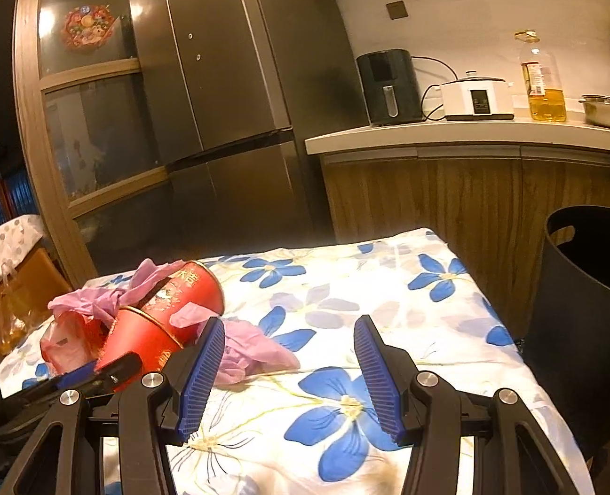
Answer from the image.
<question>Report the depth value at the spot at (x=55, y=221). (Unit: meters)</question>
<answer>Its depth is about 0.842m.</answer>
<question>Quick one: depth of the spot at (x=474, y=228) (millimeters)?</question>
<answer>Roughly 708mm.</answer>
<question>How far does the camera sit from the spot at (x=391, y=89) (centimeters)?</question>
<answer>Estimated at 90.9cm.</answer>
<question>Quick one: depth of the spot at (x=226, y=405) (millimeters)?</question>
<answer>That's 201mm.</answer>
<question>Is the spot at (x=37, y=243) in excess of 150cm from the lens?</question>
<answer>no</answer>
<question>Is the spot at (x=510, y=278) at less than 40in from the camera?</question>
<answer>yes</answer>
